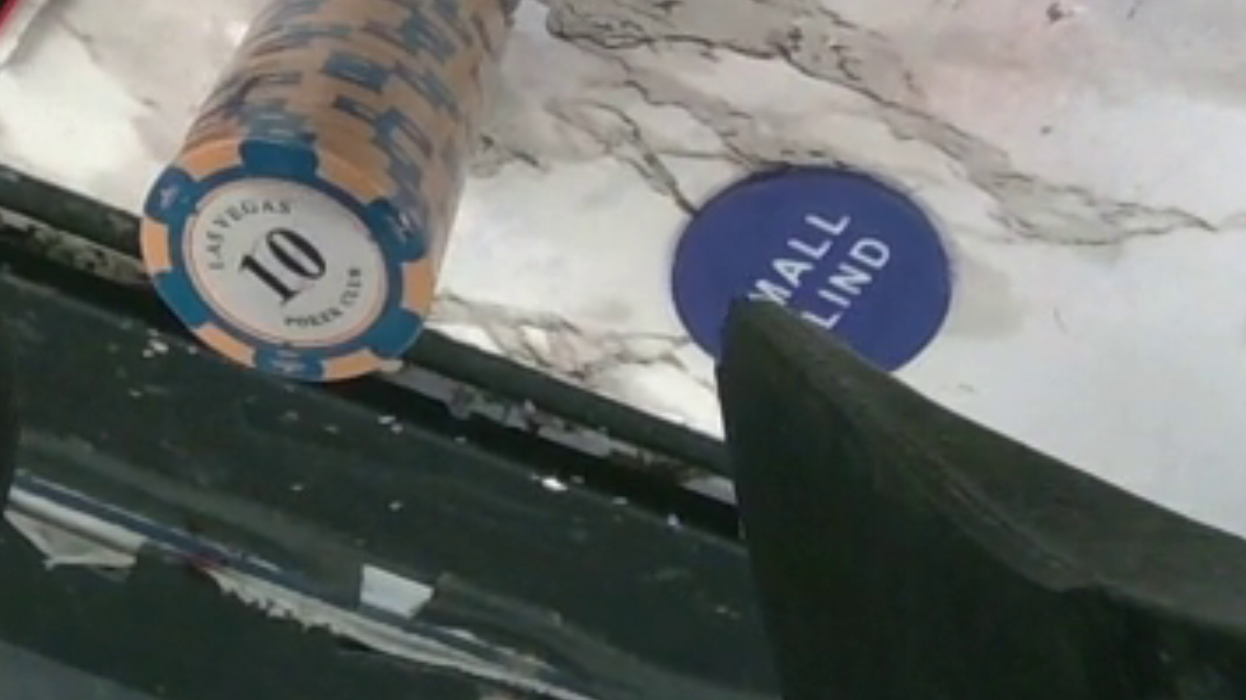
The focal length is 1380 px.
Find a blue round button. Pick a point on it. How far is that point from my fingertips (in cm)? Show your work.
Where the fingertips would meet: pixel (366, 337), depth ≈ 14.9 cm
Blue round button: pixel (817, 243), depth ≈ 23.8 cm
Forward = object depth - fingertip depth = 23.8 - 14.9 = 8.9 cm
Right of the fingertips ≈ 7.5 cm
Down from the fingertips ≈ -0.4 cm
Total distance = √(forward² + right² + down²) = √(8.9² + 7.5² + (-0.4)²) = 11.6 cm
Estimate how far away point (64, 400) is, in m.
0.308
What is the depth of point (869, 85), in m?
0.223
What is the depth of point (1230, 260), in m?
0.226
